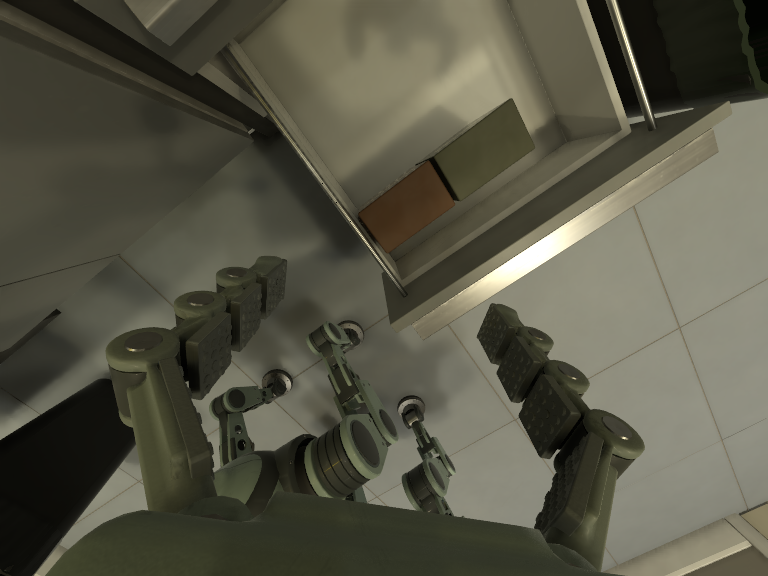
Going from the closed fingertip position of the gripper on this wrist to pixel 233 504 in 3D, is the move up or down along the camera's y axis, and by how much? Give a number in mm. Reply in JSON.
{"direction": "down", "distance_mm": 28}

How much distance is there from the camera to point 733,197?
0.806m

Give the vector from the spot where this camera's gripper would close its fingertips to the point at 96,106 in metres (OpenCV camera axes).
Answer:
(-0.257, -0.170, 0.108)

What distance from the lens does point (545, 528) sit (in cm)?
6.6

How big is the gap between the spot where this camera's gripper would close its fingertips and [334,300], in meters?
0.707

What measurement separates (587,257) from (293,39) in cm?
88.6

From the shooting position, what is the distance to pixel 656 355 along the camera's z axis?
96.9 cm

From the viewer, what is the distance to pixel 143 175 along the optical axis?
1.333ft

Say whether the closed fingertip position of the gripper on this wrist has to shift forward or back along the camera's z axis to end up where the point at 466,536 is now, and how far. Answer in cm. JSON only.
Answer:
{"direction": "back", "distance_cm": 10.6}

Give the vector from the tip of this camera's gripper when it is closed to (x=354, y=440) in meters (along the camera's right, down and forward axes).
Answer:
(-0.043, 0.203, 0.252)

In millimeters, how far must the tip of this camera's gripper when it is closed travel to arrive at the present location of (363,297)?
696

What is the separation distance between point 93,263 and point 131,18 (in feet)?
1.764

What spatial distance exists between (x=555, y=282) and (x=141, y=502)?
161.9 centimetres

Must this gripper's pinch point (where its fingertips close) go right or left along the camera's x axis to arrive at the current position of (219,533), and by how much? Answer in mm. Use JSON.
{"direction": "left", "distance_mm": 21}

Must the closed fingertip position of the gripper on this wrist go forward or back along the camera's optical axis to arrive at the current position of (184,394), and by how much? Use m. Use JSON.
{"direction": "back", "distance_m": 0.084}

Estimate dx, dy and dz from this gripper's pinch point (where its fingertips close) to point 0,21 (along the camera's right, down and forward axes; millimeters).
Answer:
(-238, -173, 29)

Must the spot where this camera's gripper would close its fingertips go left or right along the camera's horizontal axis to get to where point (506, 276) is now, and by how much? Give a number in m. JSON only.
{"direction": "right", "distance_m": 0.168}

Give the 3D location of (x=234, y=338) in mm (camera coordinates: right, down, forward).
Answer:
(-56, 19, 108)

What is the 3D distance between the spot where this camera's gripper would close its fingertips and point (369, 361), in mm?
799

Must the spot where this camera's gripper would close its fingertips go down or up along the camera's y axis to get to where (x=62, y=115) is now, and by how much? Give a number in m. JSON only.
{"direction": "up", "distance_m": 0.153}
